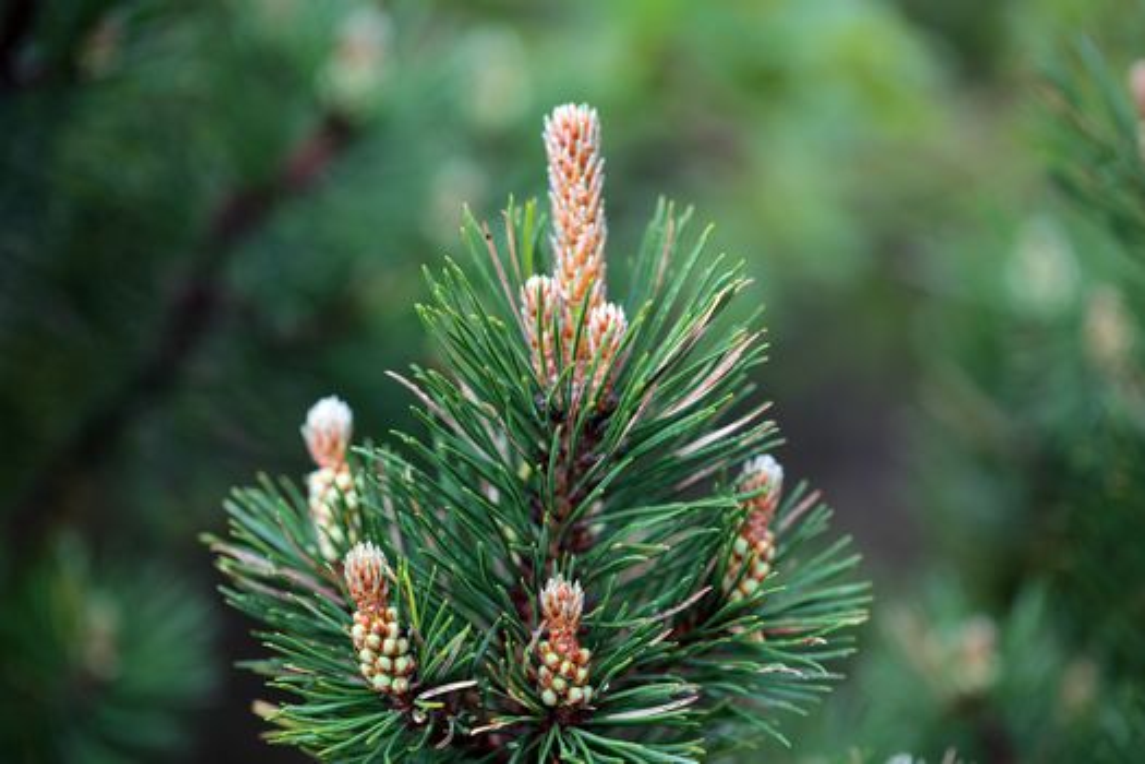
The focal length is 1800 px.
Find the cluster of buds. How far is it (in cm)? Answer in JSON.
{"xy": [574, 260], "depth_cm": 38.7}
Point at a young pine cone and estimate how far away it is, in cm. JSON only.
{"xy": [332, 476], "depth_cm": 40.4}
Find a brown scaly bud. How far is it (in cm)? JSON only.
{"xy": [576, 204], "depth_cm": 38.2}
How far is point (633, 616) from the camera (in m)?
0.39
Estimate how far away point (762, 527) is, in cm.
40.1
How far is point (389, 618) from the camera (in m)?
0.38
